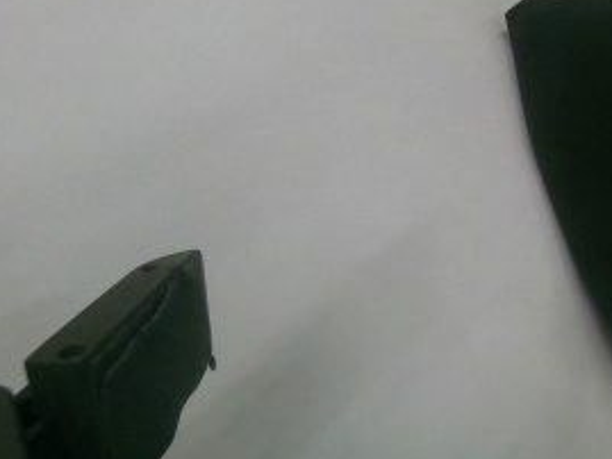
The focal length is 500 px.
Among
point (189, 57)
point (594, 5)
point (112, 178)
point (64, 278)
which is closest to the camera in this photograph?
point (64, 278)

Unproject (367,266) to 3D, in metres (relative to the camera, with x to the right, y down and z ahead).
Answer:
(0.021, 0.013, 0.165)

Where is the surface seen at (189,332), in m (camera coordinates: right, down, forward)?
(-0.020, 0.018, 0.088)

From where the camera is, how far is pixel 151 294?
79 millimetres

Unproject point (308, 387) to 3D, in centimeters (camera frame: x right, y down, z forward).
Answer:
(0.1, 4.6, 14.2)

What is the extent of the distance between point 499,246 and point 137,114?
0.141 meters

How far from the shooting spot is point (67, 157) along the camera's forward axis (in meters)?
0.177

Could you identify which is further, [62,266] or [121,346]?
[62,266]

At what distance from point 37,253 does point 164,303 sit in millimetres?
97

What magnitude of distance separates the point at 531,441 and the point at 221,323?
0.099 m

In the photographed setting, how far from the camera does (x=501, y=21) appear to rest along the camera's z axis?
0.249 metres

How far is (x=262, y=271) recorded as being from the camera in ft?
0.527

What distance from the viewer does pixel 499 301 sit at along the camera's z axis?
0.162m

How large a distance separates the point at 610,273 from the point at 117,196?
0.577 feet

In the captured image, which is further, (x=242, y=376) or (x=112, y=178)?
(x=112, y=178)

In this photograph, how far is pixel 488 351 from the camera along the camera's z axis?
15.2 centimetres

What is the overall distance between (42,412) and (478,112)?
0.196 m

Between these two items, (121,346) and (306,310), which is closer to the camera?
(121,346)

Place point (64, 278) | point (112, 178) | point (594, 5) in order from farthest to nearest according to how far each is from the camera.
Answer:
point (594, 5) → point (112, 178) → point (64, 278)

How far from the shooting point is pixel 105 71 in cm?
20.1

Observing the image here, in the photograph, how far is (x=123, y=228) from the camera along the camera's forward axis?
6.48 inches

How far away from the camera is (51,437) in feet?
0.213

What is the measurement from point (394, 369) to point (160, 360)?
0.288 feet
